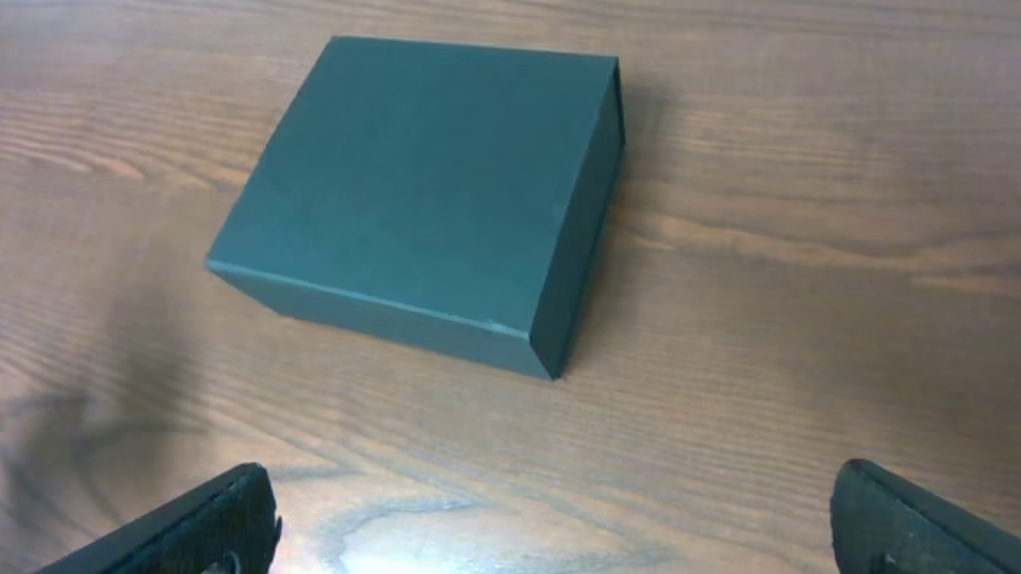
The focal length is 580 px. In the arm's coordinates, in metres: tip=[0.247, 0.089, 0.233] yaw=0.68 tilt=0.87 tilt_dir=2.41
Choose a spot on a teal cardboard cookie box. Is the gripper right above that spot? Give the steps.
Teal cardboard cookie box: at (410, 234)
Going straight down, the gripper lands at: (631, 541)
Offset right in the image ≈ -0.102 m
Offset up in the image ≈ 0.148 m
Image right, in the arm's axes = (cos(yaw), sin(yaw)) = (cos(0.68), sin(0.68)) = (0.778, 0.629)
Image up, in the arm's axes = (-sin(yaw), cos(yaw)) = (-0.629, 0.778)
Move = offset right × image right + offset up × image up = -0.102 × (0.778, 0.629) + 0.148 × (-0.629, 0.778) = (-0.172, 0.051) m
Goal = tip + move = (0.247, 0.089) + (-0.172, 0.051) = (0.075, 0.140) m
Distance to move = √((-0.172)² + 0.051²) = 0.179 m
Lined up (within 0.02 m)? 0.179 ≥ 0.02, so no
